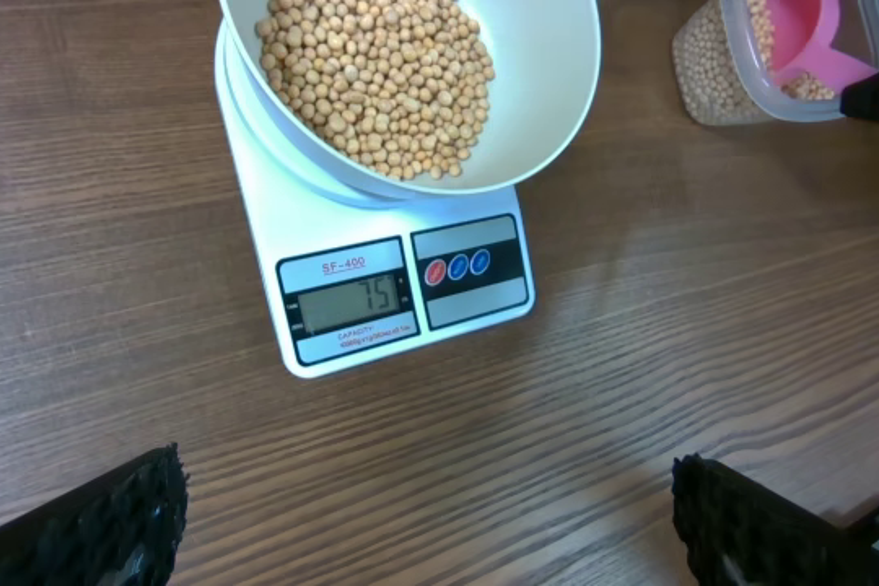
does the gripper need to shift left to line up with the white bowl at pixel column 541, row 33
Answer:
No
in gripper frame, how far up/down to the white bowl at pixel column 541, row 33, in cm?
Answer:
Up 7.4 cm
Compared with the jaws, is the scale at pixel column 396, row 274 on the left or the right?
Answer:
Left
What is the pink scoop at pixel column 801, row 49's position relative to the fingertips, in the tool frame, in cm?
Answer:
Right 25.1 cm, up 6.5 cm, forward 33.4 cm
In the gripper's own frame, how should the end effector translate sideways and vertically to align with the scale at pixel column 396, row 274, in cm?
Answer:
Left 2.5 cm, down 4.4 cm
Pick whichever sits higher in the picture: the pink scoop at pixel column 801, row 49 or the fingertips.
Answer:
The pink scoop at pixel column 801, row 49
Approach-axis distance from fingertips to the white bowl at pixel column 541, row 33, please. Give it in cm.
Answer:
Approx. 23.1 cm
